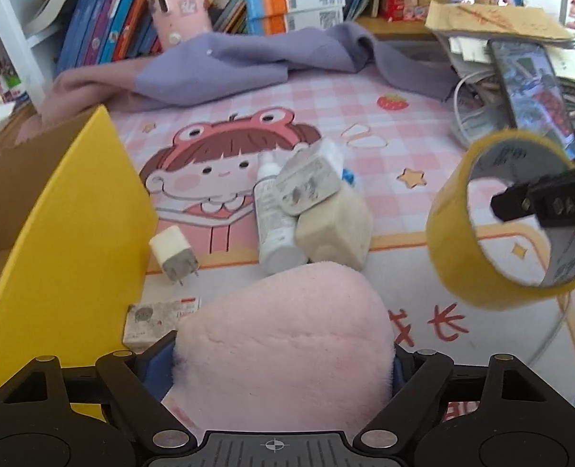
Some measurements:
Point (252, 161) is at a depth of 34.3 centimetres.
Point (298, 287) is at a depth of 11.5 centimetres.
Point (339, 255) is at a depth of 22.0 centimetres.
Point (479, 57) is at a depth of 30.1 centimetres.
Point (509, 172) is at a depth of 16.9 centimetres.
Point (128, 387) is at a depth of 7.5 centimetres.
